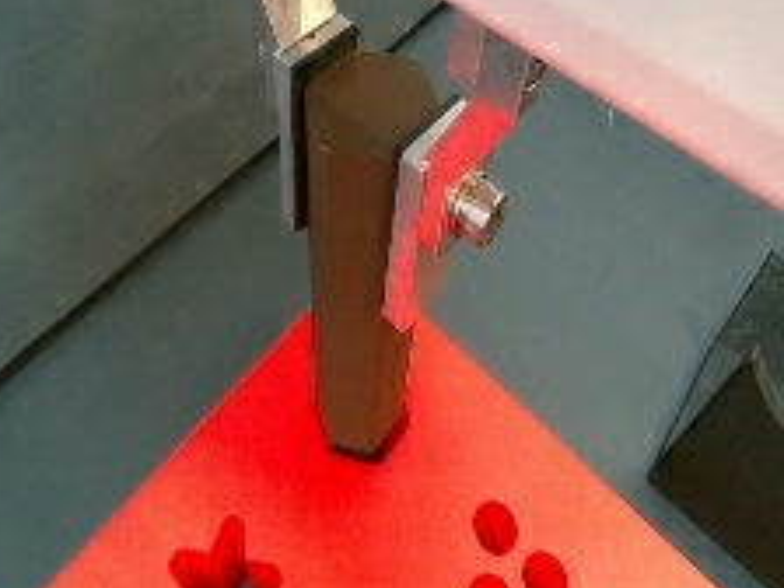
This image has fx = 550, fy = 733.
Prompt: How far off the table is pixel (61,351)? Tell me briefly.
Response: Its height is 0.0 inches.

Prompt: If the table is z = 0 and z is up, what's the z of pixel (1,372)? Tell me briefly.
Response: Its height is 0.0 inches.

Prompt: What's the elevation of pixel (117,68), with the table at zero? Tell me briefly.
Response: Its height is 2.3 inches.

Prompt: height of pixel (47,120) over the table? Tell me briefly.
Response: It's 2.3 inches up.

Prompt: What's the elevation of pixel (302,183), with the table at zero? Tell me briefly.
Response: It's 5.3 inches up.

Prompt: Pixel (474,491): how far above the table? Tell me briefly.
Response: It's 1.9 inches up.

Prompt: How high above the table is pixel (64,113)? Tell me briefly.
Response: Its height is 2.2 inches.

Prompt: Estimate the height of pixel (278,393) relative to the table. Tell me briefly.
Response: It's 1.9 inches up.

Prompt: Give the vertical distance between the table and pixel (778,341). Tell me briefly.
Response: Its height is 0.7 inches.

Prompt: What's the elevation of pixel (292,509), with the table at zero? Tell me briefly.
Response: It's 1.9 inches up.

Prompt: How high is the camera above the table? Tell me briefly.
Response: It's 9.1 inches up.

